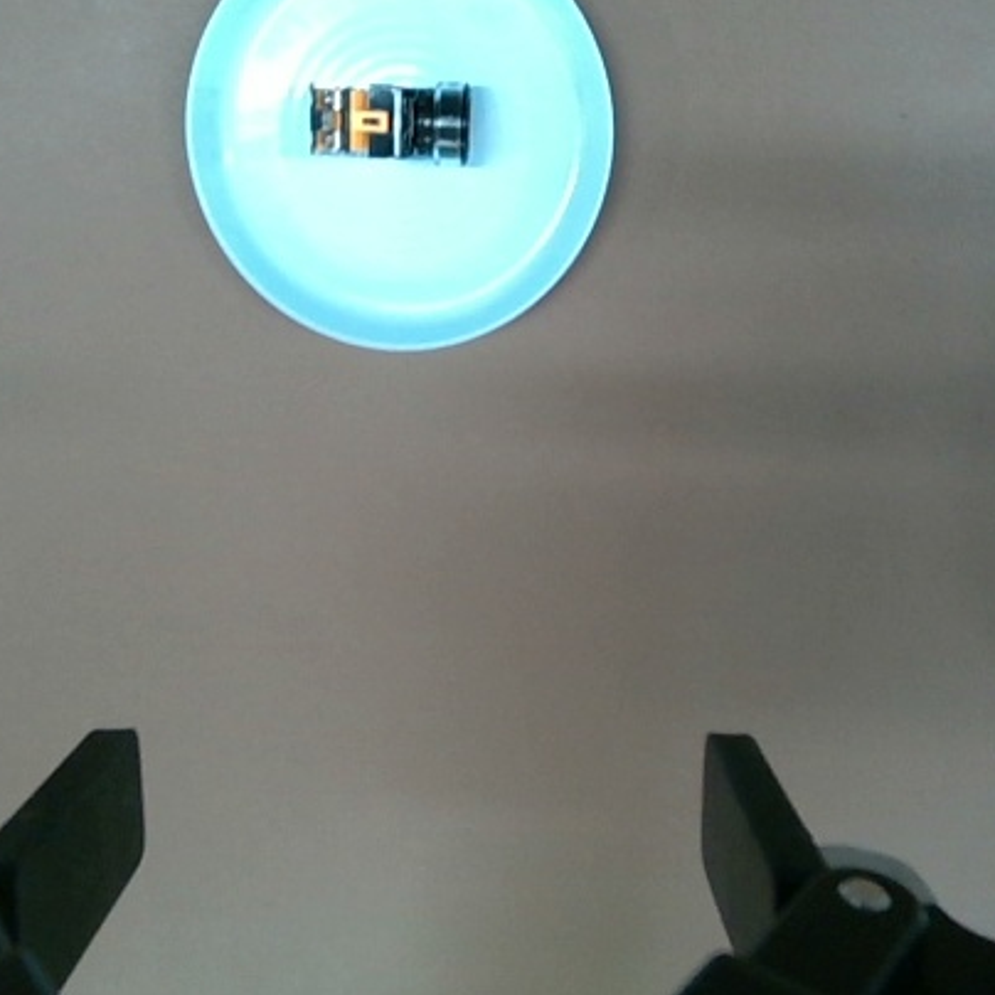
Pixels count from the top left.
- Alignment to the light blue plate at [501, 267], two components please: lateral and vertical.
A. right: 1 inch; down: 4 inches
B. right: 1 inch; up: 4 inches
- B.
- Alignment to the orange switch at [390, 124], two components please: lateral and vertical.
A. left: 1 inch; down: 6 inches
B. left: 1 inch; up: 6 inches
C. right: 1 inch; down: 6 inches
D. right: 1 inch; up: 6 inches
- B.
- How far ahead, along the approach direction, is the light blue plate at [501, 267] from the gripper fingers?
A. 7 inches
B. 11 inches
- B.
